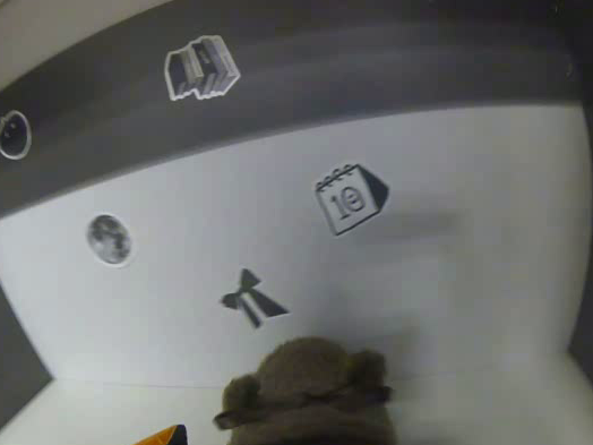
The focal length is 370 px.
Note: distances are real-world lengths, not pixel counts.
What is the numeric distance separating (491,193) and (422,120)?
0.06 metres

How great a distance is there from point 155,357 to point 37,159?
0.20m

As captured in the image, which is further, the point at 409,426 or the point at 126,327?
the point at 126,327

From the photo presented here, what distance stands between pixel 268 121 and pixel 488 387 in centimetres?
23.3

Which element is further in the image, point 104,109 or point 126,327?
point 126,327

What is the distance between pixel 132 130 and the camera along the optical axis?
201 mm

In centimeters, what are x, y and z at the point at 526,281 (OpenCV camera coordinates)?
(14.5, 3.3, 19.0)

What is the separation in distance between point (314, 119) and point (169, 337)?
192 millimetres

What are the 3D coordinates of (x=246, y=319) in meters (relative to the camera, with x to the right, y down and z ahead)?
(-0.031, 0.070, 0.222)

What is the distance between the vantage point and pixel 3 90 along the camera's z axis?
0.663 ft

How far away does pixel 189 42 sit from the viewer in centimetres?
18.3

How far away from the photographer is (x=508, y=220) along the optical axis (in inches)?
7.25

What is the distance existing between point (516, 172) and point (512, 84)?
0.06 m

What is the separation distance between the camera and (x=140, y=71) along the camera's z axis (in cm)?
19.1

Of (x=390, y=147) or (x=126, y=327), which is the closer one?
(x=390, y=147)

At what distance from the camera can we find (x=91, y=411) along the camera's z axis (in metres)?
0.23

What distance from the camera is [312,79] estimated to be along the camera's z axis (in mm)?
182

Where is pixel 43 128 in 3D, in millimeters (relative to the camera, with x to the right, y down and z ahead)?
(-176, -87, 207)

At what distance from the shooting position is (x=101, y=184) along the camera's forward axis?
0.21m

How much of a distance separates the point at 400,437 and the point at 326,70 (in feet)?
0.79

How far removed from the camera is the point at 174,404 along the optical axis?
0.23 m
